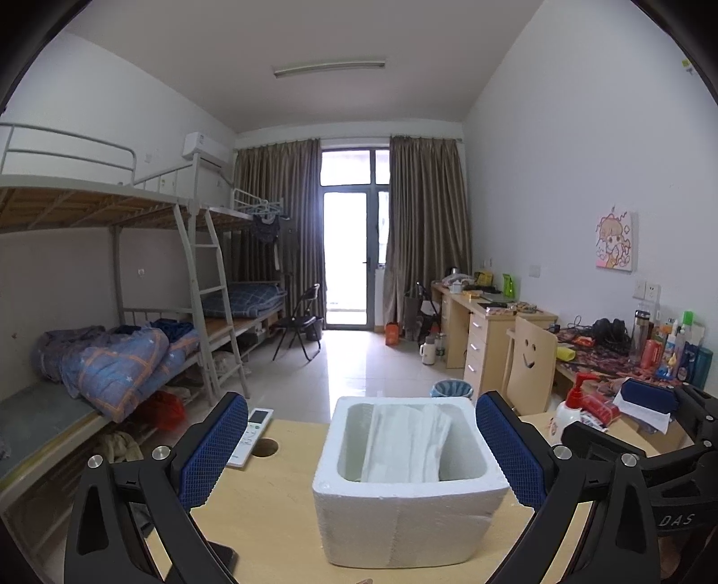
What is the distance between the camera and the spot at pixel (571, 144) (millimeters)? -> Approx. 1116 millimeters.
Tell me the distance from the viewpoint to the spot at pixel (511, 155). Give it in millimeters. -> Approx. 1971 millimeters.
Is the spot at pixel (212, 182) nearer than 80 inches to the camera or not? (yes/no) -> No.
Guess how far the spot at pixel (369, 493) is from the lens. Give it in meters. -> Approx. 0.191 meters.
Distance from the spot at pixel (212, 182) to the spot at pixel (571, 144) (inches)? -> Approx. 153.4 inches.
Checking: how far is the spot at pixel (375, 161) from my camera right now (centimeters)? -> Approx. 346.5 centimeters.
